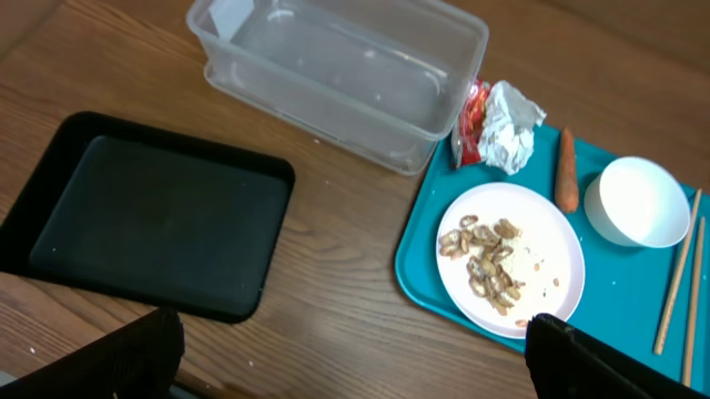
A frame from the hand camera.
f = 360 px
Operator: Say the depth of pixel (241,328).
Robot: Approx. 0.385 m
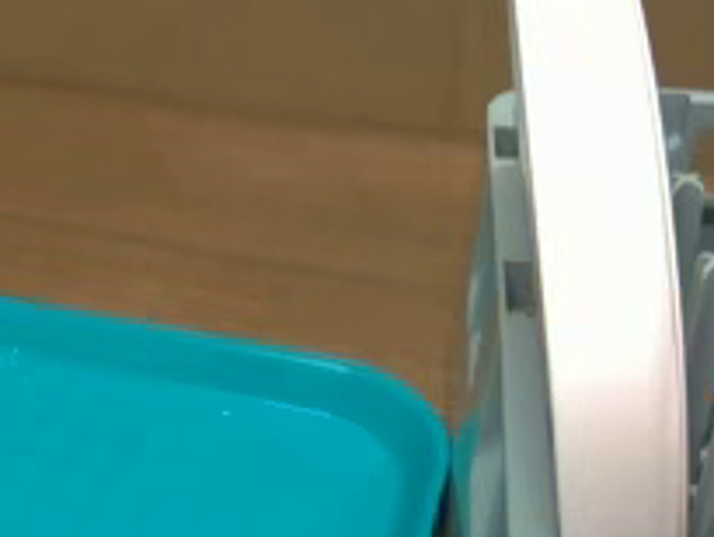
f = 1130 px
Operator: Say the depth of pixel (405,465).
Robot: Approx. 0.385 m
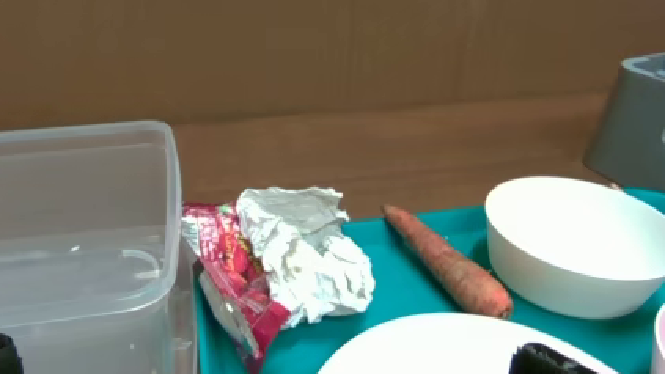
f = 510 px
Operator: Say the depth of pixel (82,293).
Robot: Approx. 0.333 m
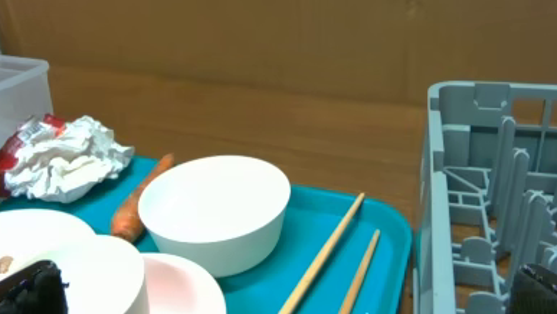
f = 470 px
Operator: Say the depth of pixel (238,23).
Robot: Approx. 0.672 m
